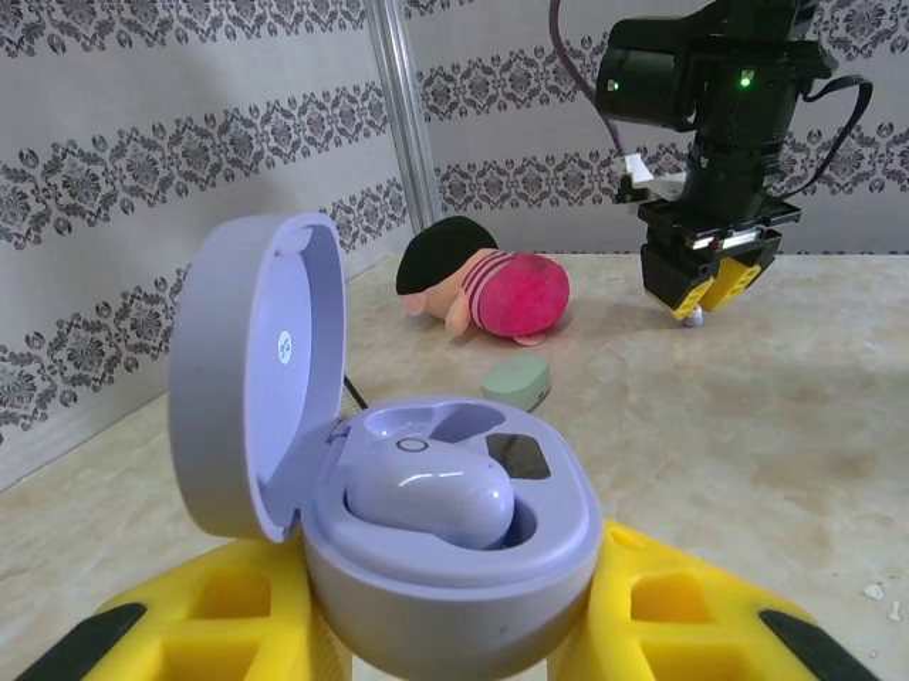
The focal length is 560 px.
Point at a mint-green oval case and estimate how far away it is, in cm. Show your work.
Pixel: (514, 379)
Edge pixels: (482, 382), (550, 382)
Apparent size = 550 − 482 = 68 px
True size ≈ 5.1 cm
Depth = focal length × true size ÷ apparent size = 560 × 5.1 ÷ 68 = 42.0 cm
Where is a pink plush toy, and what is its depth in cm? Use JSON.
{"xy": [490, 291], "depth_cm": 48.7}
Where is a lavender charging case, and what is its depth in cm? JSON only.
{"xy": [443, 561], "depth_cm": 6.0}
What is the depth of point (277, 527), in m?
0.071
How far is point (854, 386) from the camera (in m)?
0.359
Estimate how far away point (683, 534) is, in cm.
28.2
